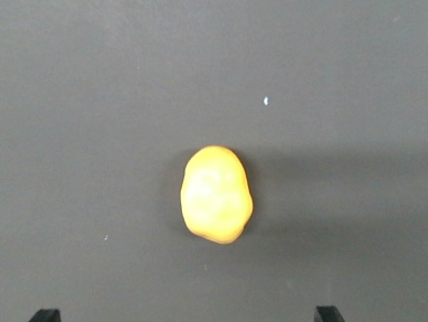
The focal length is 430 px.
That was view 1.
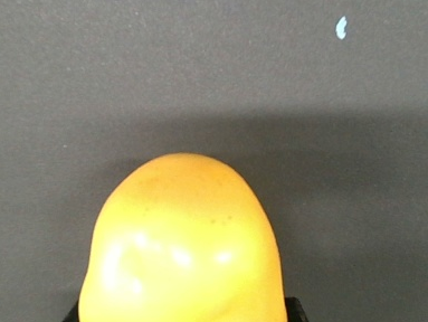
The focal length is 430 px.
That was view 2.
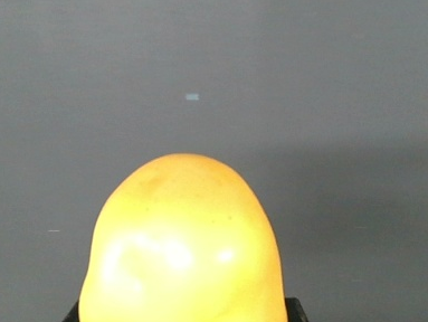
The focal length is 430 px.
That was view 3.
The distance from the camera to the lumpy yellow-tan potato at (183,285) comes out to 11.9 centimetres.
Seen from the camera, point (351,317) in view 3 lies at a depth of 50.9 centimetres.
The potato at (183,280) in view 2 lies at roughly 11.3 centimetres from the camera.
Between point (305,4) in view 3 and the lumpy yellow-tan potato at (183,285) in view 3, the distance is 37.8 centimetres.
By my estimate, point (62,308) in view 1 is 48.1 centimetres from the camera.
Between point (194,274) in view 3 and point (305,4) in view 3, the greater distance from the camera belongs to point (305,4) in view 3.
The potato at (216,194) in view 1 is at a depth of 39.5 centimetres.
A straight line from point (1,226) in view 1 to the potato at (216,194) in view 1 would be 24.1 centimetres long.
